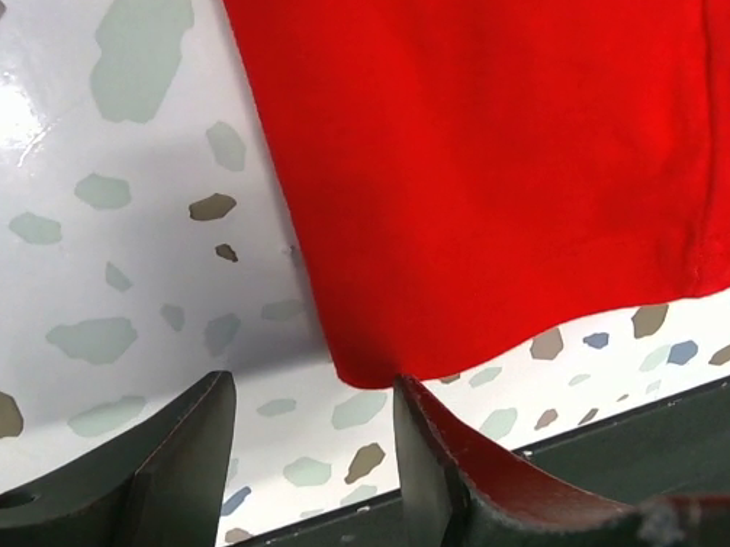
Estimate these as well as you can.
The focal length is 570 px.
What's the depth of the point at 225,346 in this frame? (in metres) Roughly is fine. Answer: 0.15 metres
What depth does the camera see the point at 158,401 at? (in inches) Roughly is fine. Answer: 6 inches
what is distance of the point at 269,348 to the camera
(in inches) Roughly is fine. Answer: 6 inches
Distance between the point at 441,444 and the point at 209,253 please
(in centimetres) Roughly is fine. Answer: 7 centimetres
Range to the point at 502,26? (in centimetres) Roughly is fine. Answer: 12 centimetres
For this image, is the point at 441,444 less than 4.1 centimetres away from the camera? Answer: No
